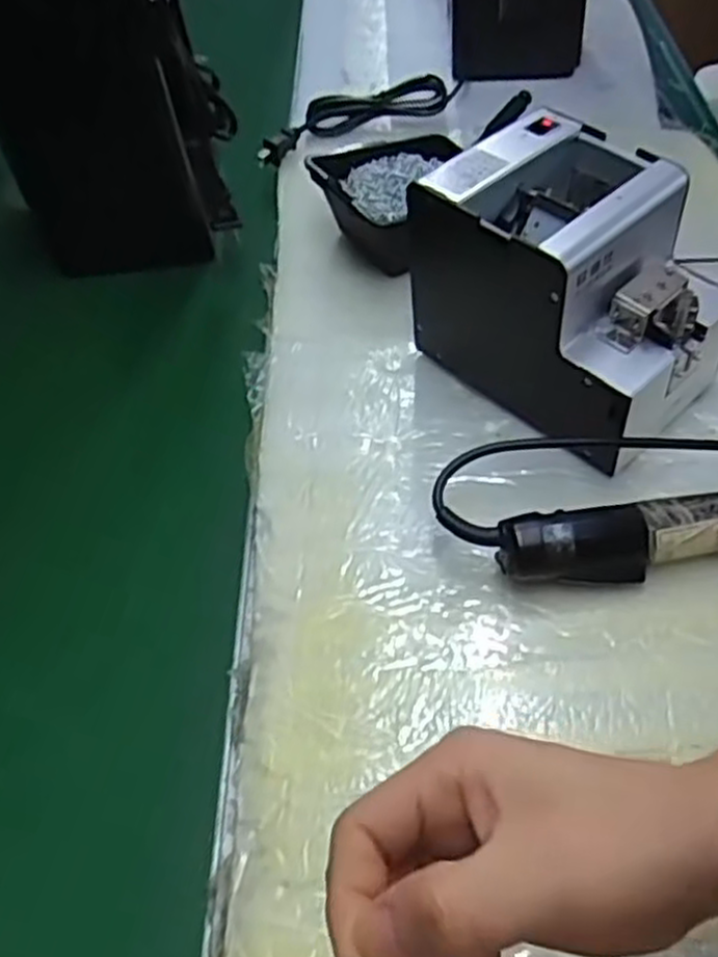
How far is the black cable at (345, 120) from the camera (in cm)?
79.2
